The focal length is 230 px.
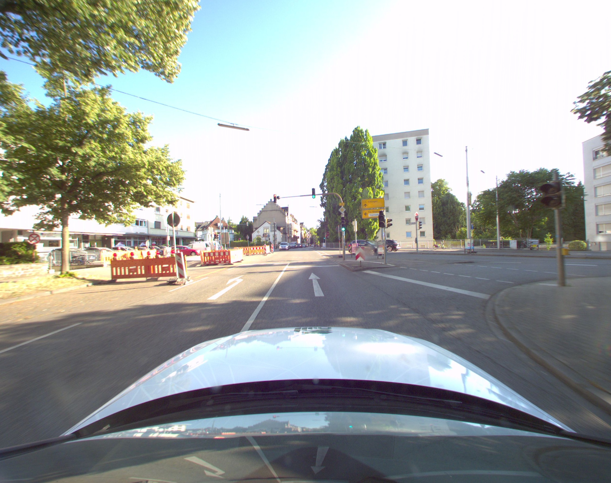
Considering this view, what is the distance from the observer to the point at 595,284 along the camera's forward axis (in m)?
6.74

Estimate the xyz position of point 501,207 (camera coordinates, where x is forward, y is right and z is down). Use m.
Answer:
(28.21, 23.68, -3.94)

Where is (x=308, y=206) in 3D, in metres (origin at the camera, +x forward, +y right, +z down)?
(44.27, -0.17, -6.50)

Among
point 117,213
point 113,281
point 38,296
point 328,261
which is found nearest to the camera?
point 38,296

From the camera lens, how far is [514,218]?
2814 centimetres

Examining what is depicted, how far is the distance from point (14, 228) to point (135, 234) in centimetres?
1498

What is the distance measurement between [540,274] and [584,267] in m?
4.14

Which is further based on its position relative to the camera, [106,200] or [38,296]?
[106,200]

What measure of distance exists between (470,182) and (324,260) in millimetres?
13940

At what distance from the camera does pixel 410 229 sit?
48081 millimetres

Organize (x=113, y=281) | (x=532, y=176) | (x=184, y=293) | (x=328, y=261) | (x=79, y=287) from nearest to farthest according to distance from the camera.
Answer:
(x=184, y=293)
(x=79, y=287)
(x=113, y=281)
(x=328, y=261)
(x=532, y=176)

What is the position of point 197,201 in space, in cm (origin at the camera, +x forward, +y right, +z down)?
(5830, -2862, -967)

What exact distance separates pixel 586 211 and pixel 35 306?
5956 centimetres

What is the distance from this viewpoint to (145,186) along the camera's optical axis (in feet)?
37.4

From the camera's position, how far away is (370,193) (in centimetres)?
4086

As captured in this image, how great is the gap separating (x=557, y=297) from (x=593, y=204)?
47860mm

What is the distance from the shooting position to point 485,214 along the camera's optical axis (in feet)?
98.9

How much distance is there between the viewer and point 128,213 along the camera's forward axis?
14951mm

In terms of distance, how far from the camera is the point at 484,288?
7.31 m

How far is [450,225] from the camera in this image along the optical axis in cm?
7217

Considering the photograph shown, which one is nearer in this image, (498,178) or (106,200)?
(106,200)

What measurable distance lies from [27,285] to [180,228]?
46516 mm

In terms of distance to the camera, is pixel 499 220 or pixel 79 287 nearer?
pixel 79 287
